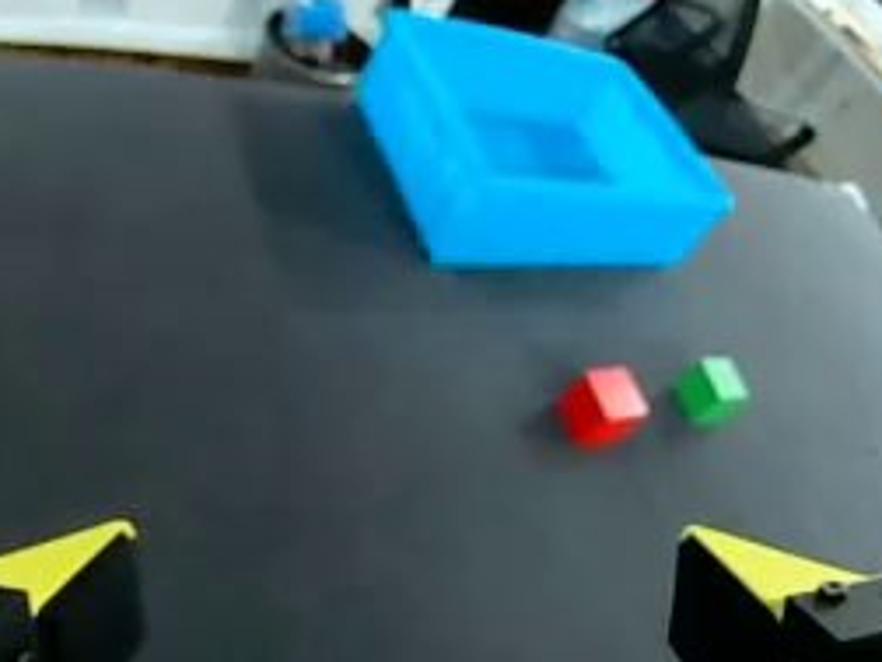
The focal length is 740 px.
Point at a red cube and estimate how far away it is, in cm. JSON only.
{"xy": [603, 404], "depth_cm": 36.4}
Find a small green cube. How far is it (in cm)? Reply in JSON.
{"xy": [712, 390], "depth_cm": 41.5}
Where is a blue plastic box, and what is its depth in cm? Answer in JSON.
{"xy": [533, 152], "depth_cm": 55.8}
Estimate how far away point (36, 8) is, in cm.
132.8
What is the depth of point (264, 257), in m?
0.37
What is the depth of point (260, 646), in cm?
23.7
